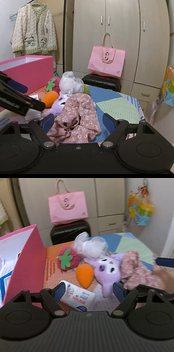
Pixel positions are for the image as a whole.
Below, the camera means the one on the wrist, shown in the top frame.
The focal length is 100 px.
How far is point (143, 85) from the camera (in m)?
0.87
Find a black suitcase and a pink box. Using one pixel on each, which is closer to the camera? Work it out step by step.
Black suitcase: at (102, 81), depth ~ 83.4 cm
Pink box: at (28, 74), depth ~ 29.4 cm
Comparison: 29.4 < 83.4
Closer: pink box
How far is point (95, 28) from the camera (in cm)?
83.8
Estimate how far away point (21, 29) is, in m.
0.74
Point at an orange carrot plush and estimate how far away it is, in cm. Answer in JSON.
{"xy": [50, 98], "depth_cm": 25.2}
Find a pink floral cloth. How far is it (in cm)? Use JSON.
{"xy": [78, 117], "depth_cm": 16.8}
